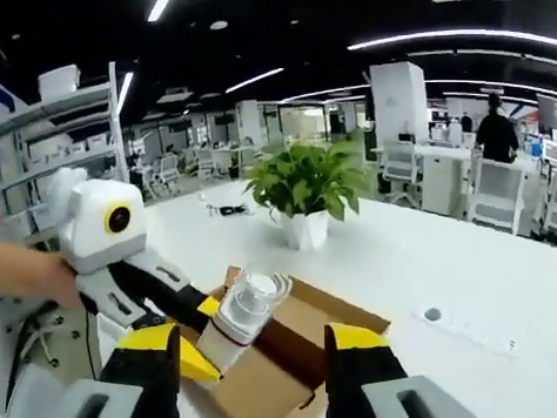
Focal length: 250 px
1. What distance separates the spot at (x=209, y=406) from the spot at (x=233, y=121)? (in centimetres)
Around 690.5 cm
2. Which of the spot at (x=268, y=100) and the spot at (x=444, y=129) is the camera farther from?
The spot at (x=268, y=100)
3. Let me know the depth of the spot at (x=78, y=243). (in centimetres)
Around 13.4 cm
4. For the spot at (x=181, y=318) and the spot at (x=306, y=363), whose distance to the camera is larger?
The spot at (x=306, y=363)
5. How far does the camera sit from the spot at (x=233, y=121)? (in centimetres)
Around 651.9 cm
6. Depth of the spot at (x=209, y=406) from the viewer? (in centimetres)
Around 28.8 cm
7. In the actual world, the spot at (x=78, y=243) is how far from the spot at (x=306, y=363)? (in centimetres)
Around 35.2 cm
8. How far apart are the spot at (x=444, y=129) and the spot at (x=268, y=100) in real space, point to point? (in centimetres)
Around 451.6 cm
